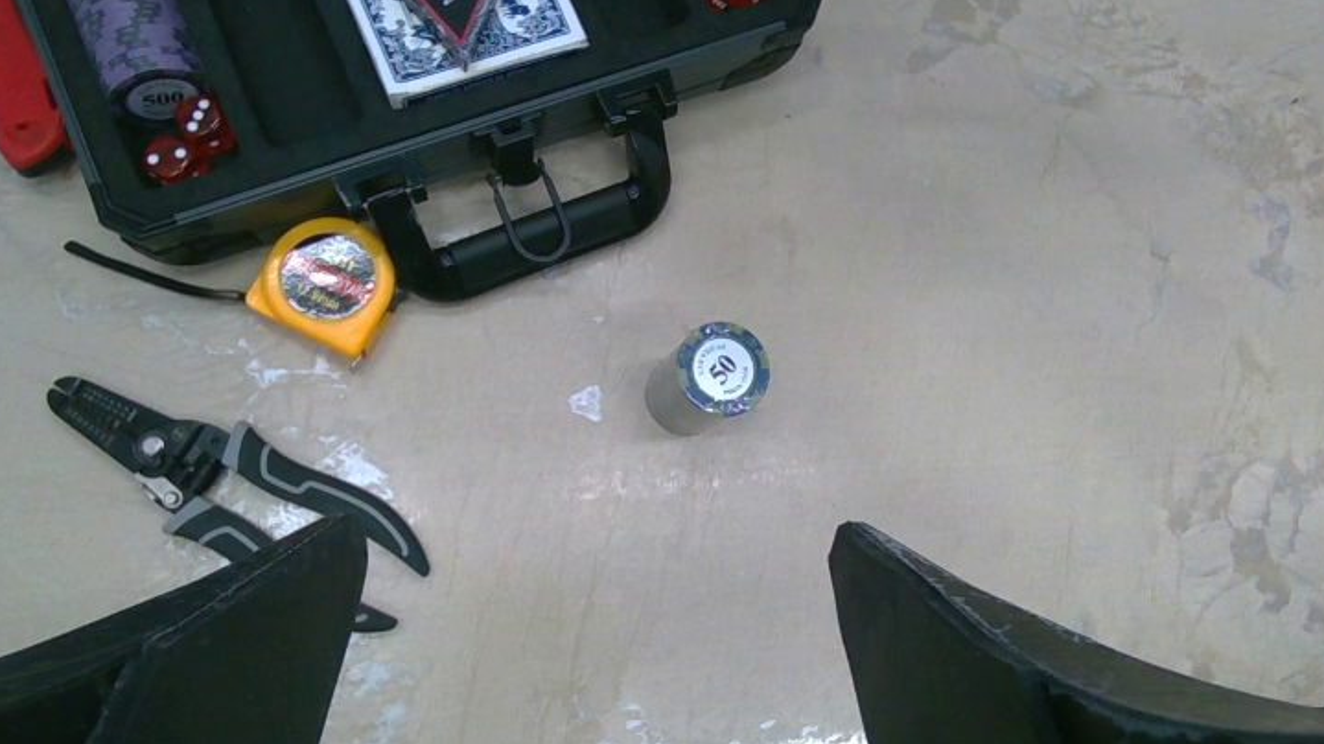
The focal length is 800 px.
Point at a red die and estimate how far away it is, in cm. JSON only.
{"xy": [199, 116], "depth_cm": 32.4}
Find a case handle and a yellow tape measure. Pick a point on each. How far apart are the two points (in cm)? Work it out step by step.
Case handle: at (450, 273), depth ≈ 36.1 cm
Yellow tape measure: at (325, 286), depth ≈ 35.0 cm
Offset across the image ≈ 5.4 cm
Depth offset = 36.1 - 35.0 = 1.1 cm
Straight-line distance = √(offset across the image² + depth offset²) = √(5.4² + 1.1²) = 5.5 cm
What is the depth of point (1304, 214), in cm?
47.9
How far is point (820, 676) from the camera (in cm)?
38.2
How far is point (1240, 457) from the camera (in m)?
0.443
